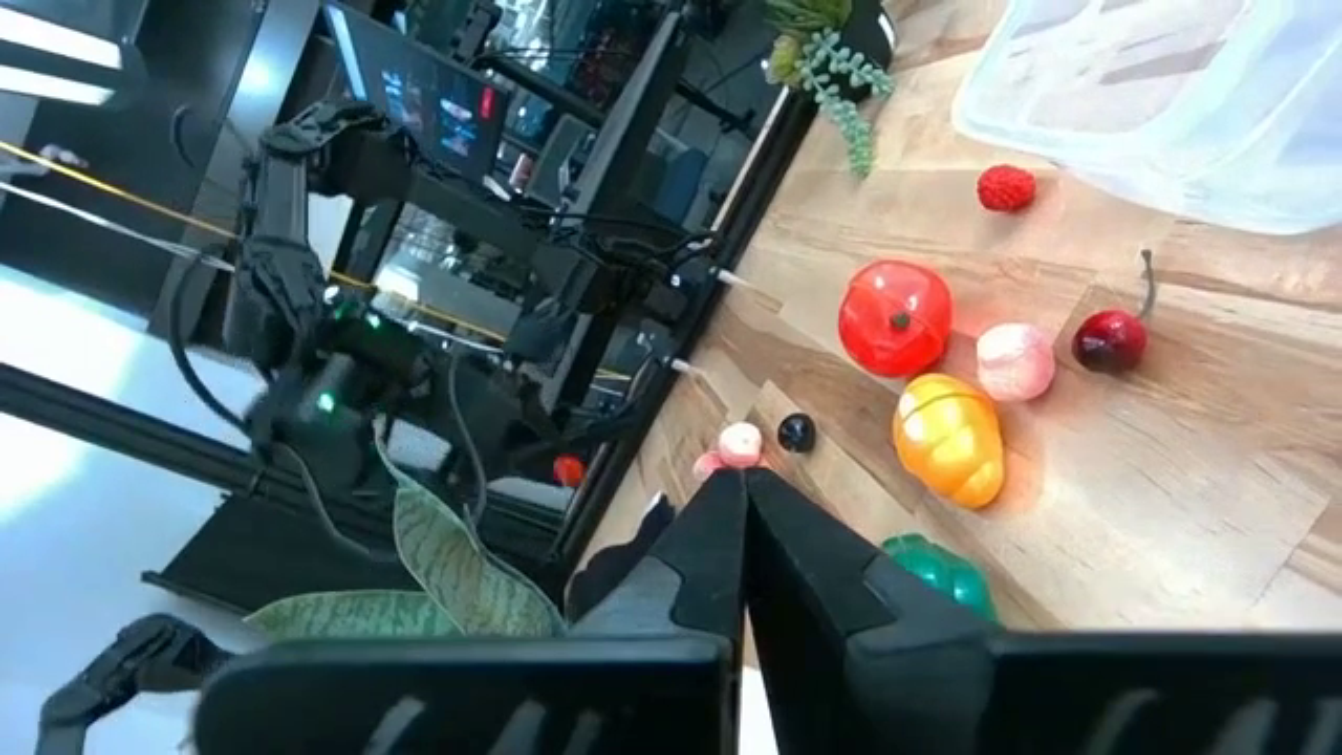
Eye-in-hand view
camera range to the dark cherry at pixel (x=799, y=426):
17 in
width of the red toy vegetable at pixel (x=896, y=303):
2 in
